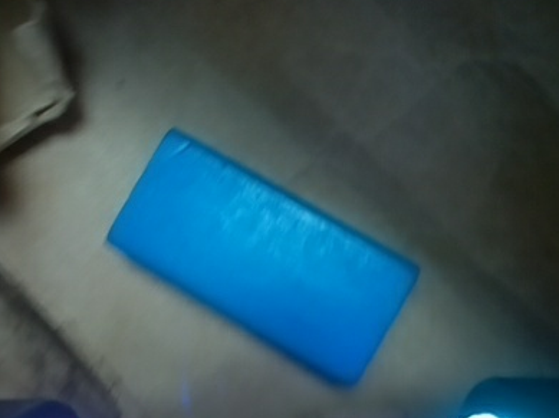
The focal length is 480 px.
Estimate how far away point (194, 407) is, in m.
0.109
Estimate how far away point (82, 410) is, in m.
0.106
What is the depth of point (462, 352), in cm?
10.6
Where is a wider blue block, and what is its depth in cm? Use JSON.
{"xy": [262, 256], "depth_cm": 9.8}
